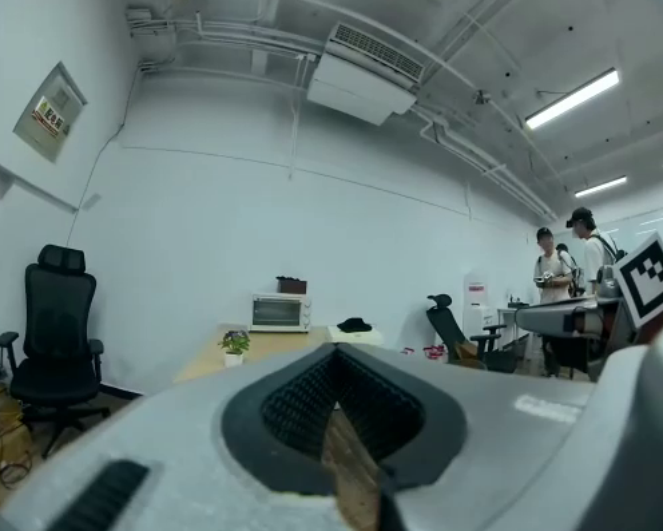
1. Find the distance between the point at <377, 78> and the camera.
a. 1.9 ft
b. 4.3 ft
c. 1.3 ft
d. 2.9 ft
b. 4.3 ft
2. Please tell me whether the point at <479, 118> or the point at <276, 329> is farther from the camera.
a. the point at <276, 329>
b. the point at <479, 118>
b. the point at <479, 118>
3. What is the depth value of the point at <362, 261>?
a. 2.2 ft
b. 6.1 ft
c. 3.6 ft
b. 6.1 ft
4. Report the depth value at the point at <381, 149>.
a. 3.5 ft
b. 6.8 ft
b. 6.8 ft
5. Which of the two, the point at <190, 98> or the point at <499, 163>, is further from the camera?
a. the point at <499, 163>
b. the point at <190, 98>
a. the point at <499, 163>
